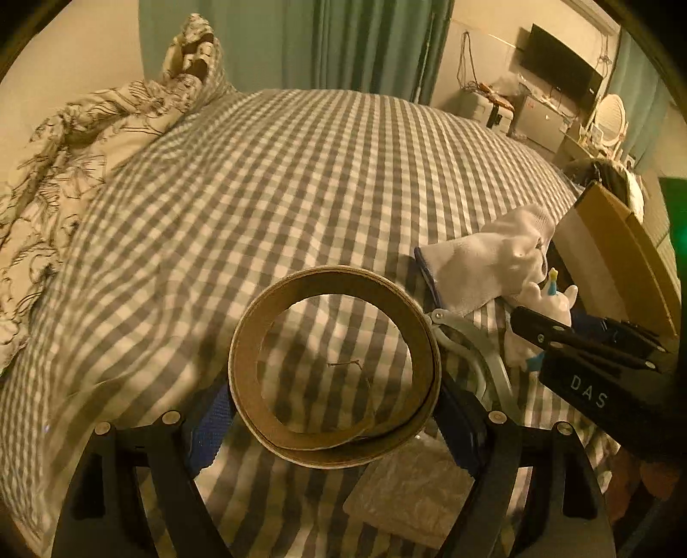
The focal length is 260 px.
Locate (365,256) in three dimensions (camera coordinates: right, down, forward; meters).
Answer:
(0.025, -0.029, 0.212)

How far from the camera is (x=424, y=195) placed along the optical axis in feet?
0.829

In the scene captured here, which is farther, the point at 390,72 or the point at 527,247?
the point at 390,72

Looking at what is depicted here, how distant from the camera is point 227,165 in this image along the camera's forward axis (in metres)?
0.243

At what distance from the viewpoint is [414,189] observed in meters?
0.257

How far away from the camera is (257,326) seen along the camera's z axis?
0.396 feet

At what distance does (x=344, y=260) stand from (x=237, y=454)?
6.24 inches

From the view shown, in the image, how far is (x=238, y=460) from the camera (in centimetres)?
11.8

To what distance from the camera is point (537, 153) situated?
0.403 meters

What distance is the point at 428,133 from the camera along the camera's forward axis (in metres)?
0.339

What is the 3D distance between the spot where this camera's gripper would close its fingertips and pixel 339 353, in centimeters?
4.5

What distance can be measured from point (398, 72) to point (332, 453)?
2.351 m

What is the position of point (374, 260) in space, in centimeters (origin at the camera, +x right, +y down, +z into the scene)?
(3.3, -2.5, 21.0)

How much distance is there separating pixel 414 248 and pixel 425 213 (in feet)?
0.213

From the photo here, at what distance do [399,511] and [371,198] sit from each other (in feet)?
0.843

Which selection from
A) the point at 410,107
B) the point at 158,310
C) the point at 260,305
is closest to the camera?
the point at 260,305

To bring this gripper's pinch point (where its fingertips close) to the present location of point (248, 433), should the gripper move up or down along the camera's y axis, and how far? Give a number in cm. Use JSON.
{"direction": "down", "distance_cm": 4.6}

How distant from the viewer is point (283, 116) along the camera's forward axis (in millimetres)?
326

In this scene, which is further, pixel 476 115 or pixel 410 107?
pixel 476 115

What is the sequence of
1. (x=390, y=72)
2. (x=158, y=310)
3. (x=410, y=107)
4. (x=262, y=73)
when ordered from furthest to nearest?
1. (x=390, y=72)
2. (x=262, y=73)
3. (x=410, y=107)
4. (x=158, y=310)

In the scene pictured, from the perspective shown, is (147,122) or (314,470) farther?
(147,122)

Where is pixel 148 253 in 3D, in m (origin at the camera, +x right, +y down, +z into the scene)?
(-0.150, -0.031, 0.175)

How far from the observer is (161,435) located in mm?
61

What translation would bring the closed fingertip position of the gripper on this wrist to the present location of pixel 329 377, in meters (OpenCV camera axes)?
(-0.002, 0.020, 0.033)

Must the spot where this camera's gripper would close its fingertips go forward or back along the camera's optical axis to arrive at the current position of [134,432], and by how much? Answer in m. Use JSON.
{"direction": "back", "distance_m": 0.070}

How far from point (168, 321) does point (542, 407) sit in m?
0.282
